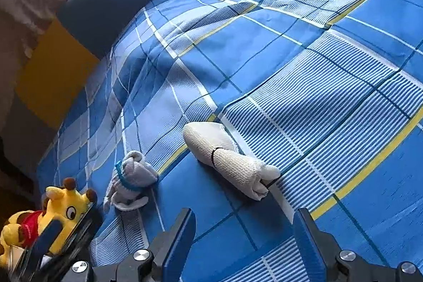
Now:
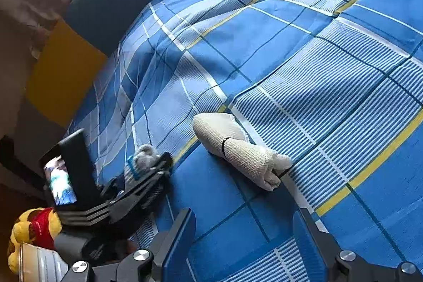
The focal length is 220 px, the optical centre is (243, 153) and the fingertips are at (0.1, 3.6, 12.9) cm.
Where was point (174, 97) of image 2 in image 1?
[165, 104]
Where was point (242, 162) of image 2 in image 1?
[231, 172]
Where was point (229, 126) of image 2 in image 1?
[218, 136]
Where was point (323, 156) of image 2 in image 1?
[310, 166]
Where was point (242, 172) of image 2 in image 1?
[230, 182]
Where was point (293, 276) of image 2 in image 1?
out of view
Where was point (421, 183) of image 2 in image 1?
[406, 195]
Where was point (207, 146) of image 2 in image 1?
[196, 154]
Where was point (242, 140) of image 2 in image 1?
[231, 150]
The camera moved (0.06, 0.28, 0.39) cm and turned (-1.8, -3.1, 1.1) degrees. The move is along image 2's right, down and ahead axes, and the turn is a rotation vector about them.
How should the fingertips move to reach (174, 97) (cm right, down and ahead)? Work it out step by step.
Match in image 1: (165, 104)
Lens distortion: small
Without the rotation = (165, 104) rotated by (1.8, 3.1, -1.1) degrees = (177, 99)
Parallax in x = 177 - 174 = 3 px, too small to triangulate
Depth by eye ≈ 32.5 cm
Right of the camera ≈ -10.9 cm
Down from the camera ≈ -8.7 cm
From the fingertips = (right, down, depth) - fingertips = (-10.9, -8.7, 32.5) - (0.1, 3.6, 12.9) = (-11.0, -12.3, 19.6) cm
Between the fingers? no
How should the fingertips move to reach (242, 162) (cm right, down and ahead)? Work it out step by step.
Match in image 1: (231, 172)
Lens distortion: small
Without the rotation = (231, 172) rotated by (1.8, 3.1, -1.1) degrees = (243, 165)
Parallax in y = 165 - 162 = 3 px, too small to triangulate
Depth by eye ≈ 16.6 cm
Right of the camera = (x - centre x) · depth / focal length = (242 - 243) · 16.6 / 220 = -0.1 cm
Down from the camera = (y - centre y) · depth / focal length = (162 - 153) · 16.6 / 220 = 0.7 cm
From the fingertips = (right, down, depth) - fingertips = (-0.1, 0.7, 16.6) - (0.1, 3.6, 12.9) = (-0.2, -2.9, 3.7) cm
Between the fingers? no
